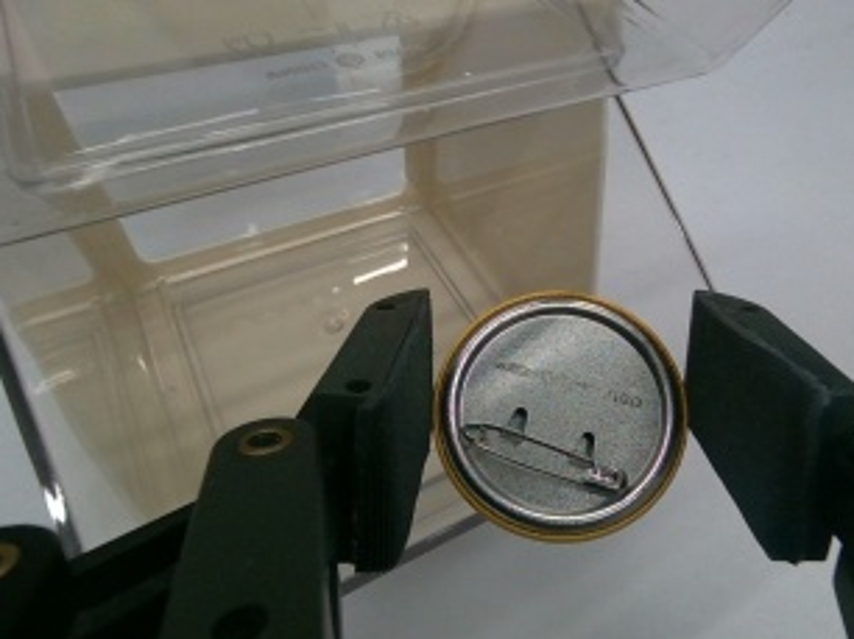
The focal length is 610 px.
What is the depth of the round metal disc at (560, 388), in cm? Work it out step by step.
True span: about 4.3 cm
Opposite edges: (560, 294), (560, 539)
Span in pixels = 539 - 294 = 245 px
Distance = focal length * true span / span in pixels = 610 * 4.3 / 245 = 10.7 cm
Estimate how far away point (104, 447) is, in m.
0.182
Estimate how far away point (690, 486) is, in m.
0.199
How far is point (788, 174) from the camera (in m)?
0.315
